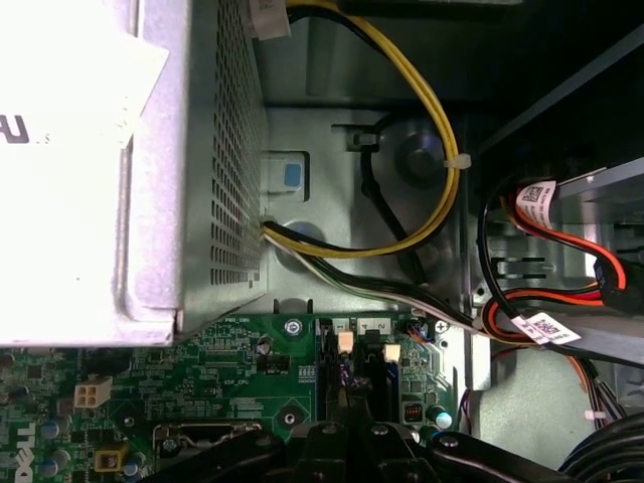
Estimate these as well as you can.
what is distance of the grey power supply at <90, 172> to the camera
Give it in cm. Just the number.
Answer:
5.3
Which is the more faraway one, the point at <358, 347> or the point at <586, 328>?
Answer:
point at <358, 347>
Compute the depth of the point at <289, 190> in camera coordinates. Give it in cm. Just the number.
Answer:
20.9
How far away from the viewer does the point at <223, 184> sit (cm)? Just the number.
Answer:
8.6
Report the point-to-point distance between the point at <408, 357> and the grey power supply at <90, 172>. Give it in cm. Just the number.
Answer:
17.4
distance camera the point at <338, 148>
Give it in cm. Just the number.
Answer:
21.3
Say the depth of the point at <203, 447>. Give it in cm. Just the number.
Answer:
18.2
